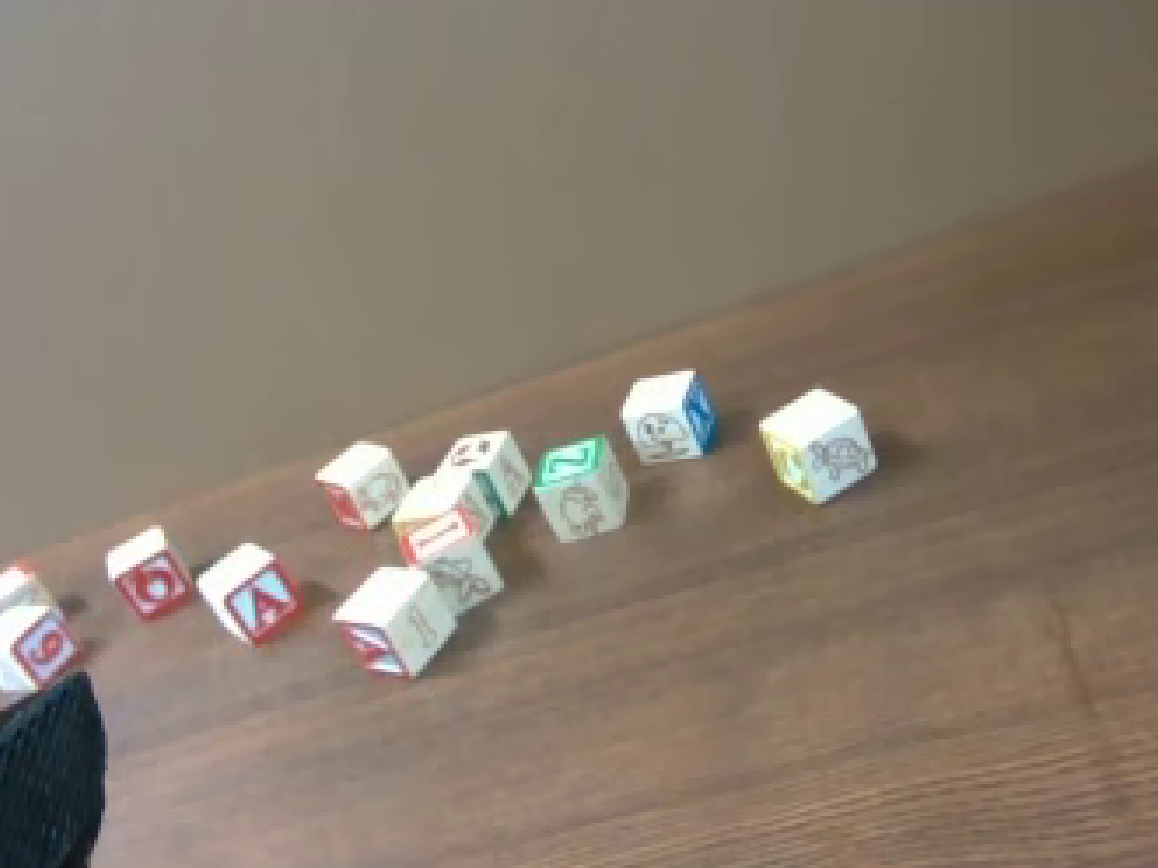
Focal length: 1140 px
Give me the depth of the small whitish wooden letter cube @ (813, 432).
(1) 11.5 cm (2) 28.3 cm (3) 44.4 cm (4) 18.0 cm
(3) 44.4 cm

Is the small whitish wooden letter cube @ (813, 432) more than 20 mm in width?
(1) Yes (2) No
(1) Yes

